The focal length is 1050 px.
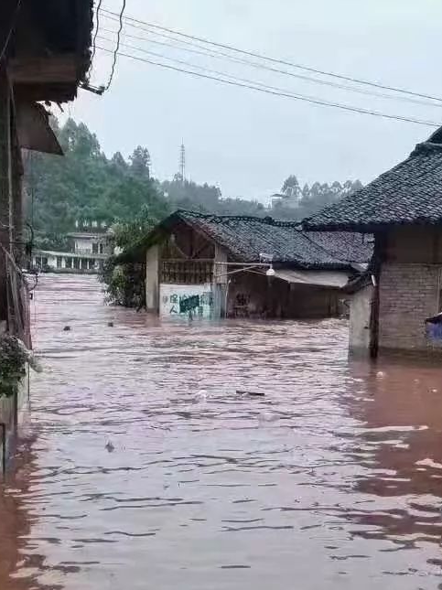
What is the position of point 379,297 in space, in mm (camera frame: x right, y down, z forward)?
(3447, 72, 23004)

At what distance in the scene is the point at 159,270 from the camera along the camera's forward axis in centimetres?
4114

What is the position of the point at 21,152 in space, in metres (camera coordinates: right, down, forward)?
(-2.70, -1.91, 14.71)

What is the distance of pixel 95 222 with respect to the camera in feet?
253

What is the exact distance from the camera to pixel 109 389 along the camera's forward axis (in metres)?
16.6

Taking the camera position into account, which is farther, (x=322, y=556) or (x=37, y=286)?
(x=37, y=286)

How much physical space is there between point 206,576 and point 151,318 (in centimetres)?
3158

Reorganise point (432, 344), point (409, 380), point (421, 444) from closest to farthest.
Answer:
1. point (421, 444)
2. point (409, 380)
3. point (432, 344)

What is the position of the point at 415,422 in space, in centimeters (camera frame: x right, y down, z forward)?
(245, 160, 1314)

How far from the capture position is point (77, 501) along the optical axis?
8.03 metres

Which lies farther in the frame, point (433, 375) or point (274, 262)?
point (274, 262)

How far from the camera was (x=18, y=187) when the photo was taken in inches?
536

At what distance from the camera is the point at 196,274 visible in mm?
39599

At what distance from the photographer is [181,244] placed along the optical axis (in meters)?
40.3

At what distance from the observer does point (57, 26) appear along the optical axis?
9544mm

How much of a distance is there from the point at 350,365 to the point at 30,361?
1288cm

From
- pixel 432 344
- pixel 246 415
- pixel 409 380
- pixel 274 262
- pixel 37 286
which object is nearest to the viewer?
pixel 246 415

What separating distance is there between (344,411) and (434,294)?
886 cm

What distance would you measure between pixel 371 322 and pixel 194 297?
16.4 meters

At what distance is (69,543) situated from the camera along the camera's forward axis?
22.1 ft

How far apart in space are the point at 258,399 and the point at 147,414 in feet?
7.94

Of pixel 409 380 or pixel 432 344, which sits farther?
pixel 432 344

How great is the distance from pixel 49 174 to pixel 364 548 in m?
74.6
